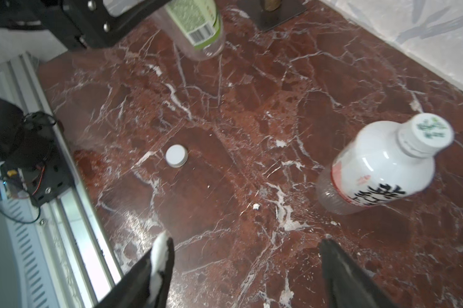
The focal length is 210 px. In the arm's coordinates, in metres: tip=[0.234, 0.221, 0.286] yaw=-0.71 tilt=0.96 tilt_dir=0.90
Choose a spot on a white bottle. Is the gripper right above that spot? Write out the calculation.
White bottle: at (380, 172)
Where the gripper would land: (255, 248)
Gap right in the picture ~ 0.123 m
Gap up in the picture ~ 0.061 m
Picture right, in the arm's axes = (cos(yaw), sin(yaw)) = (cos(-0.71), sin(-0.71)) = (0.758, -0.652)
Picture up, in the arm's axes = (-sin(yaw), cos(yaw)) = (0.652, 0.758)
Move = gap right * picture right + gap up * picture up = 0.123 * (0.758, -0.652) + 0.061 * (0.652, 0.758) = (0.133, -0.034) m
Goal = tip + move = (0.234, 0.221) + (0.133, -0.034) = (0.367, 0.187) m
Distance to move = sqrt(0.133**2 + (-0.034)**2) = 0.137 m
Lined up (within 0.02 m)? 0.137 >= 0.02, so no
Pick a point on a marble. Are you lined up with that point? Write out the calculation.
Marble: at (276, 85)
Where the gripper would land: (255, 248)
Gap right in the picture ~ 0.054 m
Gap up in the picture ~ 0.304 m
Picture right, in the arm's axes = (cos(yaw), sin(yaw)) = (cos(-0.71), sin(-0.71)) = (0.758, -0.652)
Picture up, in the arm's axes = (-sin(yaw), cos(yaw)) = (0.652, 0.758)
Move = gap right * picture right + gap up * picture up = 0.054 * (0.758, -0.652) + 0.304 * (0.652, 0.758) = (0.239, 0.195) m
Goal = tip + move = (0.234, 0.221) + (0.239, 0.195) = (0.473, 0.416) m
Distance to move = sqrt(0.239**2 + 0.195**2) = 0.308 m
Lined up (within 0.02 m)? 0.308 >= 0.02, so no
